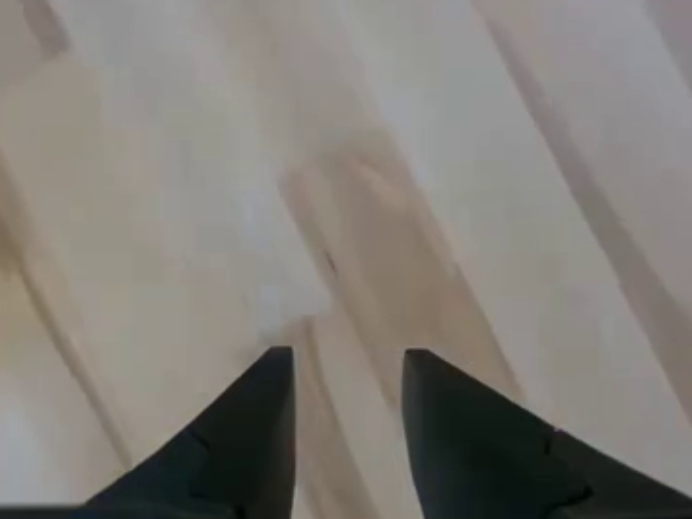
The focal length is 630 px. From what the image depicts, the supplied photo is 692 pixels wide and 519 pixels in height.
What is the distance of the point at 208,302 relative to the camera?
0.740ft

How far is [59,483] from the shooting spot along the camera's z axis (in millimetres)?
233

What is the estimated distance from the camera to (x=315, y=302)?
22.3 cm

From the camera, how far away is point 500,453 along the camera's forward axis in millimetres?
69

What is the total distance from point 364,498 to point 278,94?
14.7 cm

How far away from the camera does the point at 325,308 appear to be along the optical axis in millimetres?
223

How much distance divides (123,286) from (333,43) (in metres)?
0.115

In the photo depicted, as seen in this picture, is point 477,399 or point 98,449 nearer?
point 477,399

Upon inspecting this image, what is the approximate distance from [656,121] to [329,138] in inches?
4.19

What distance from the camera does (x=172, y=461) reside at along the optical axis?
2.55 inches

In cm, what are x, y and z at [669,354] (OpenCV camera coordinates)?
(10.6, 3.2, 21.6)

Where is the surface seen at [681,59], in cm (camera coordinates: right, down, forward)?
(10.7, -6.4, 21.1)

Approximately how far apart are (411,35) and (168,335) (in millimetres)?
136

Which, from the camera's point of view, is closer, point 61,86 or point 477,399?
point 477,399

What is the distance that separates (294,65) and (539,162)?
8.9 cm

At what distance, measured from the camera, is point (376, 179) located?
219 millimetres

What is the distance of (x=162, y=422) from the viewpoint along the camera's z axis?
9.02 inches

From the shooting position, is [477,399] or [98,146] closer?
[477,399]

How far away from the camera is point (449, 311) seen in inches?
8.67

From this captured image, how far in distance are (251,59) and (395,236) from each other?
80 mm

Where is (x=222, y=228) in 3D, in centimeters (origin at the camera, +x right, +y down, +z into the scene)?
(-4.5, -1.1, 22.4)
